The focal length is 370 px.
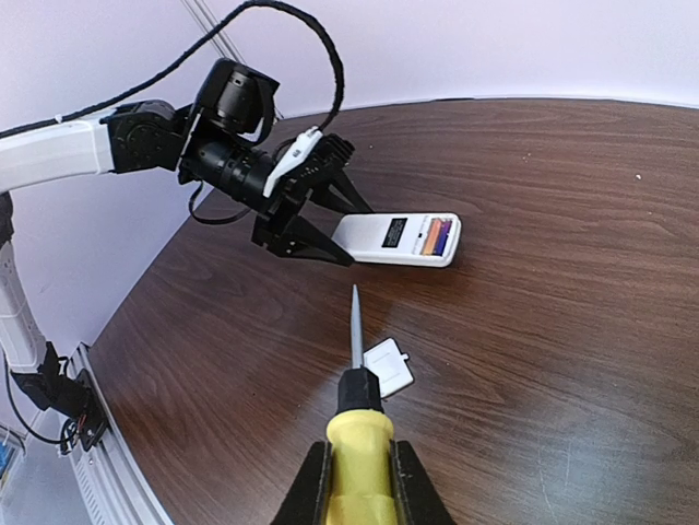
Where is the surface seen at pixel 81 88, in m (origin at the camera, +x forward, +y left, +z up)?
(0.550, 0.551, 0.346)

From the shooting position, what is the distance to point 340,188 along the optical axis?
376mm

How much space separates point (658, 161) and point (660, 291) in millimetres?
174

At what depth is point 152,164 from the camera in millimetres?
310

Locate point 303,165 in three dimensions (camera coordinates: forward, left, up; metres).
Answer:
(0.292, 0.042, 0.076)

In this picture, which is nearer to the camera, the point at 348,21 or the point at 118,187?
the point at 348,21

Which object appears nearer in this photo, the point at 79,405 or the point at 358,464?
the point at 358,464

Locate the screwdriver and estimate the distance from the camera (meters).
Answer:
(357,448), 0.084 meters

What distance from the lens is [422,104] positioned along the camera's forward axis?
0.595 meters

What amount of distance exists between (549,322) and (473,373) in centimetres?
7.6

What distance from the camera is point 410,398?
0.287m

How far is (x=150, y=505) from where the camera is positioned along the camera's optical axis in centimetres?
31.4

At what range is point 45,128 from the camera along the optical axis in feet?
0.844

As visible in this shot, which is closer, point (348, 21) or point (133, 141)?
point (133, 141)

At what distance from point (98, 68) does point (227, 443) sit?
743 mm

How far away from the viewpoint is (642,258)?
258 millimetres

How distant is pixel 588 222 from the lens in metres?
0.308

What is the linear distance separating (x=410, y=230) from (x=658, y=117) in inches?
14.44
